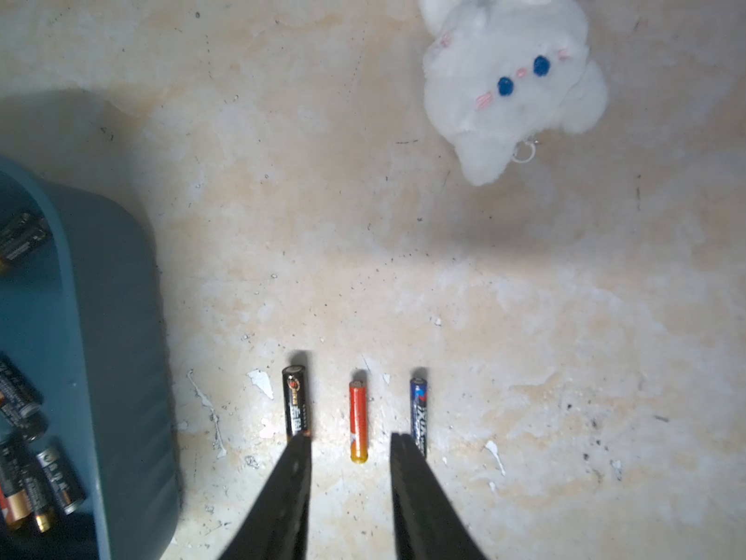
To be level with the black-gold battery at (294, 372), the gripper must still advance seventy-seven millimetres.
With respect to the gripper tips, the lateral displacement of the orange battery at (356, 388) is seven millimetres right.
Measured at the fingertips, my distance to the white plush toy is one hundred fifty-one millimetres.
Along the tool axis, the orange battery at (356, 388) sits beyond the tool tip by seventy-three millimetres.
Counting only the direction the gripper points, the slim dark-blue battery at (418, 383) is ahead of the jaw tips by seventy-one millimetres.
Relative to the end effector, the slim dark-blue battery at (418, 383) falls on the right.
